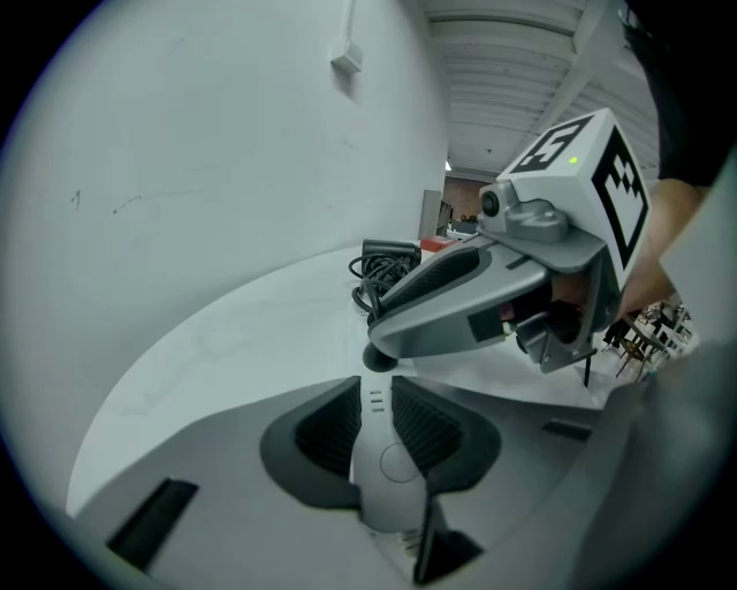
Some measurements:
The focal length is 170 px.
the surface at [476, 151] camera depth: 3108 mm
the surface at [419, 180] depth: 1013 mm
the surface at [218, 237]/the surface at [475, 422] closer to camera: the surface at [475, 422]
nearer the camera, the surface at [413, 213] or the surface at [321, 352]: the surface at [321, 352]
